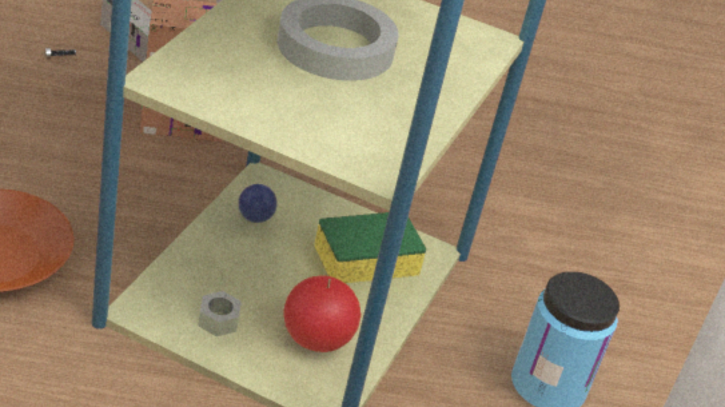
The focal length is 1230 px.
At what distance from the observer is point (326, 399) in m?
1.165

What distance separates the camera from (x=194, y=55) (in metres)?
1.081

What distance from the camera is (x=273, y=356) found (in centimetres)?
119.5

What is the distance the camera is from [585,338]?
1.153 metres

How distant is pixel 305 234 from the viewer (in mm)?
1346

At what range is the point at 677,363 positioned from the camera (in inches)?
51.56

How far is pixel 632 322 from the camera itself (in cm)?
134.8

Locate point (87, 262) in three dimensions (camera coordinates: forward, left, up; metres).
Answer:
(1.265, 0.285, -0.061)

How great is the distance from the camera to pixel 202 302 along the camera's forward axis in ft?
3.956

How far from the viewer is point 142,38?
1.552 metres
